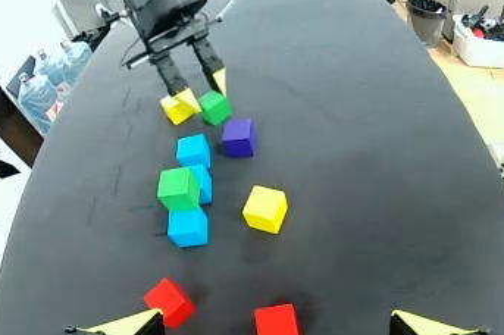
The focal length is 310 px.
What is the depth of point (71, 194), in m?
0.366
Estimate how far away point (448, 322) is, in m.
0.226
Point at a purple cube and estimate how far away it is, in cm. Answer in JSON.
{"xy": [240, 128], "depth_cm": 33.4}
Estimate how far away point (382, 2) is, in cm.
52.4
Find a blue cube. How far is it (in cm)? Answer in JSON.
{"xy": [188, 228], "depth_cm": 27.8}
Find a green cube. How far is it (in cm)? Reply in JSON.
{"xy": [178, 188], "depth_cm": 26.6}
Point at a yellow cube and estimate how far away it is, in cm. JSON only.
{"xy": [266, 206], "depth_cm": 27.8}
